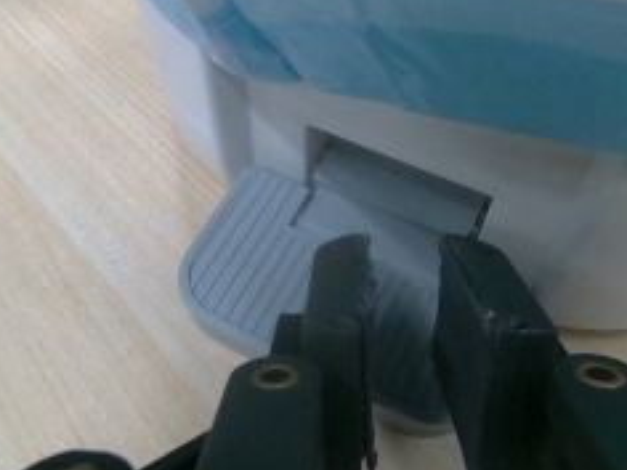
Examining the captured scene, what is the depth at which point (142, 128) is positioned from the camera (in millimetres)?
166

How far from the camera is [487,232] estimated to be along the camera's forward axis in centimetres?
9.4

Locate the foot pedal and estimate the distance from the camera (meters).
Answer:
(253, 256), 0.103 meters

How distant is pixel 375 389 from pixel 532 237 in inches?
1.38

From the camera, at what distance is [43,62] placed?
0.603 ft

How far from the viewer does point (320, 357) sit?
0.072m

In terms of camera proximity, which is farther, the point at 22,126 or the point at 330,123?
the point at 22,126

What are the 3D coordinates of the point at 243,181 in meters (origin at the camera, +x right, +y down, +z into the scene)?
(-0.014, -0.011, 0.119)

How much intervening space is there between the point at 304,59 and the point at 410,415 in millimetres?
57

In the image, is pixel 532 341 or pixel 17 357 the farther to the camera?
pixel 17 357

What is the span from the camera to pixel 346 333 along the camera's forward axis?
0.236ft

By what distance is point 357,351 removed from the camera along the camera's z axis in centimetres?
7.2

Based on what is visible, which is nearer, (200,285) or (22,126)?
(200,285)

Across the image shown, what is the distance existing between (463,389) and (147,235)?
91 millimetres

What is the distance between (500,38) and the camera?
0.067 m

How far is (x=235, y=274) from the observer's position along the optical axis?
101 millimetres

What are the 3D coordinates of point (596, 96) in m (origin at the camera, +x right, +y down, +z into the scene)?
(0.035, -0.017, 0.069)
